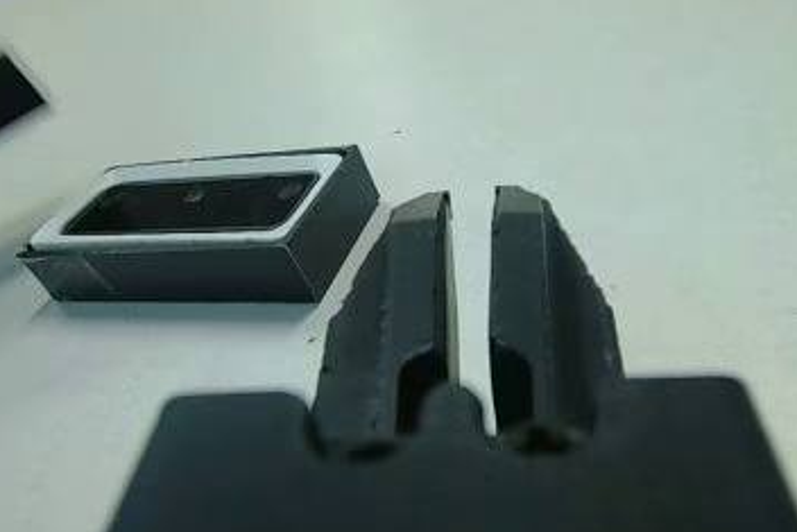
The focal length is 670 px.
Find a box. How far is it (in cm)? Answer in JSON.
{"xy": [238, 229], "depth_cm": 18.7}
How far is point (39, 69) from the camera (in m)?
0.483
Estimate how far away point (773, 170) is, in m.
0.179
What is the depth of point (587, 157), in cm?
20.8
